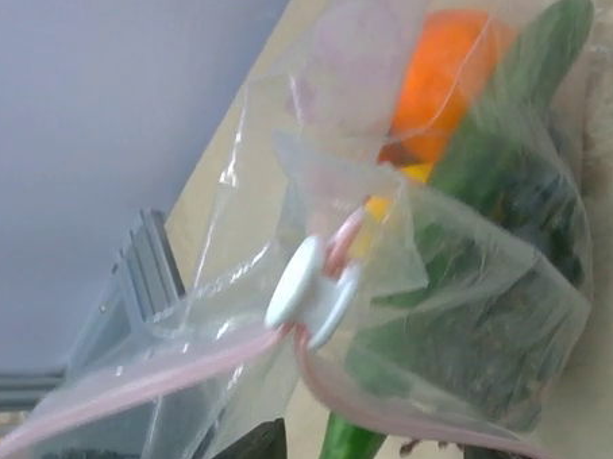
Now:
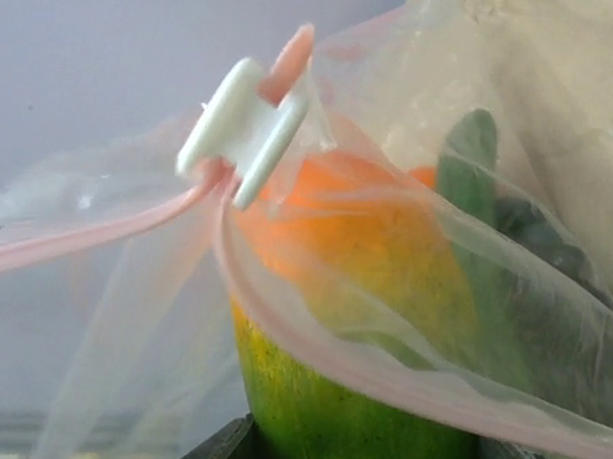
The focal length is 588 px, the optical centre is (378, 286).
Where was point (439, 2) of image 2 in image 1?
[325, 3]
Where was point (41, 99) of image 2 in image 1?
out of view
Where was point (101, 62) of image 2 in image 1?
out of view
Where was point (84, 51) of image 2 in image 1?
out of view
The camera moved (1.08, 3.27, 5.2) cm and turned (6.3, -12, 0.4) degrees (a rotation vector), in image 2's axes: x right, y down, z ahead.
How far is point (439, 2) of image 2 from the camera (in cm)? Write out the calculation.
In image 1: (325, 3)
Lens distortion: small
Without the rotation = (325, 3) rotated by (-6.3, 12, -0.4) degrees = (447, 78)
Shift in y = 78 - 2 = 76 px
Pixels from centre = 78 - 286 = -208 px
Depth = (focal length * move down - pixels from centre * move ahead) / shift = (588 * 3.27 - (-208) * 5.2) / 76 = (1922.76 - (-1081.6)) / 76 = 3004.36 / 76 = 39.5 cm
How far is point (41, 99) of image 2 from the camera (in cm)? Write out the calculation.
In image 1: out of view, so can't triangulate
Depth: about 42.4 cm
